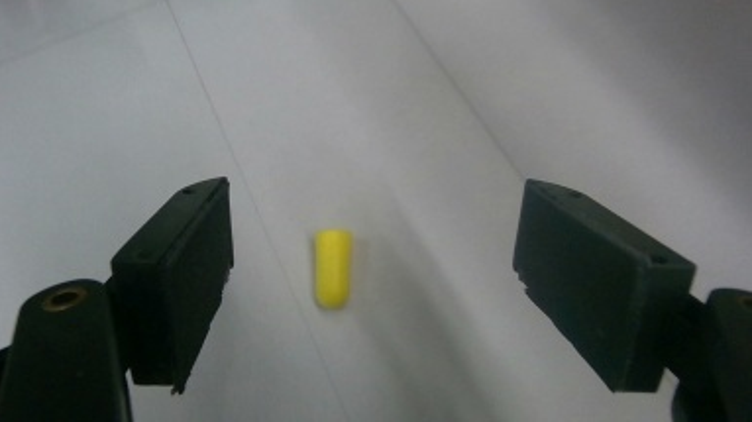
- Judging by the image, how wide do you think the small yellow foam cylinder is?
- 1.0 cm.
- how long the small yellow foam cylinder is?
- 2.4 cm.
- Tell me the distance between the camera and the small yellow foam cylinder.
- 13.7 cm.
